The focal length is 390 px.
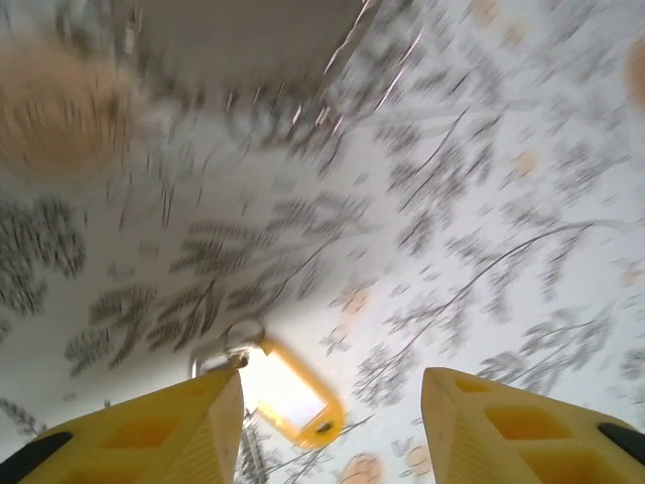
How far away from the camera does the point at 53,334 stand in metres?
0.114

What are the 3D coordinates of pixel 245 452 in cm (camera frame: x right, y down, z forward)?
(-2.8, 7.3, 13.5)

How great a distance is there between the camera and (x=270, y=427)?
0.452 ft

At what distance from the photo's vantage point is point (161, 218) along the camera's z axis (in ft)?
0.402

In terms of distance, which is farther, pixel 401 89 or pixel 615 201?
pixel 615 201

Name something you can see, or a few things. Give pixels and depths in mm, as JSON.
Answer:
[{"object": "keys", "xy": [291, 394], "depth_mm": 140}]

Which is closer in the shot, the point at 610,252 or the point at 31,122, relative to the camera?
the point at 31,122

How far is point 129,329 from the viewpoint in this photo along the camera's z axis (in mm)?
121

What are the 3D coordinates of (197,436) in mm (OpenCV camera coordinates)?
(-22, 32, 65)

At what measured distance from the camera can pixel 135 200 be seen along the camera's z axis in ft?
0.393

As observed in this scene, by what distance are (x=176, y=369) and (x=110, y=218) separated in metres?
0.052

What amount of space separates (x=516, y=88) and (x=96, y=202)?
0.552ft

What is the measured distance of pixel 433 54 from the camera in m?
0.153

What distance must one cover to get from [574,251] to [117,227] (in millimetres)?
193

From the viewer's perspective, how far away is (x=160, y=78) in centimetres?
12.0

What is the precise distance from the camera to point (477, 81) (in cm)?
16.0

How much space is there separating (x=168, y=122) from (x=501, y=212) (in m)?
0.135

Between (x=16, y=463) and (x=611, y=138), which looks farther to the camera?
(x=611, y=138)
